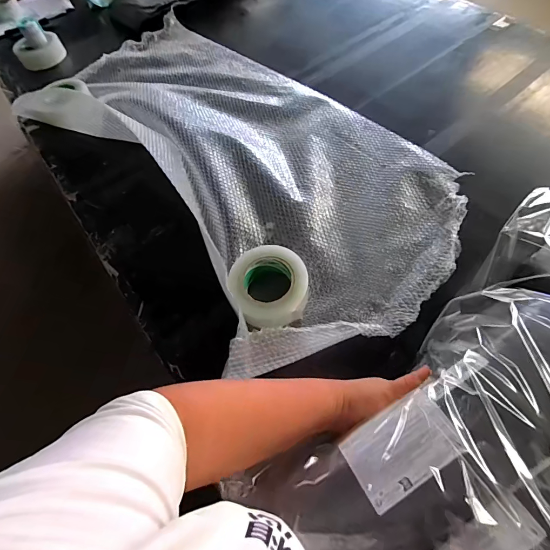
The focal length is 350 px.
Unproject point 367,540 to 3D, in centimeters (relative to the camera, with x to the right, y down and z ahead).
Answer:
(7.7, 21.6, 31.2)

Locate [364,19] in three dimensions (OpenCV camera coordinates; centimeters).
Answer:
(26.3, -75.2, 94.3)

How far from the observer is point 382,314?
553 millimetres

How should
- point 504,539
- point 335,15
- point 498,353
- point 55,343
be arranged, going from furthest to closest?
point 335,15, point 55,343, point 498,353, point 504,539

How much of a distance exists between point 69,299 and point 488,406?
655 mm

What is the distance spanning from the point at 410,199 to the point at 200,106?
1.625ft

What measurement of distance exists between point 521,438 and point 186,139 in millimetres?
669

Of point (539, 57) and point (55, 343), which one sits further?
point (539, 57)

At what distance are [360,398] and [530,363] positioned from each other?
0.176 meters

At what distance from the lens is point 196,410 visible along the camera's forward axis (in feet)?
1.152

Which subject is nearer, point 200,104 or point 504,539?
point 504,539

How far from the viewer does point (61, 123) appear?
0.796 m

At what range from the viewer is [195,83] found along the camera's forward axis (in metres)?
0.827

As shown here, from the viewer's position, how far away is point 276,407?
38.9cm

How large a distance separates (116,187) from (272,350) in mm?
473

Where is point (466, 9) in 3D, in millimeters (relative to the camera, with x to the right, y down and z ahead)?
(540, -746, 891)

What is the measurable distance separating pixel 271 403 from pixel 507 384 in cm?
23.2

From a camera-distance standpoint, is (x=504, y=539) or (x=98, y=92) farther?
(x=98, y=92)

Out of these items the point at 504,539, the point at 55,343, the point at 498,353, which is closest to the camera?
the point at 504,539

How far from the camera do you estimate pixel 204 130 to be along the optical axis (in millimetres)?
677

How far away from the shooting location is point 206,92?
2.563ft

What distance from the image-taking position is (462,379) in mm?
357

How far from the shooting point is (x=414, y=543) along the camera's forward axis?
0.308m
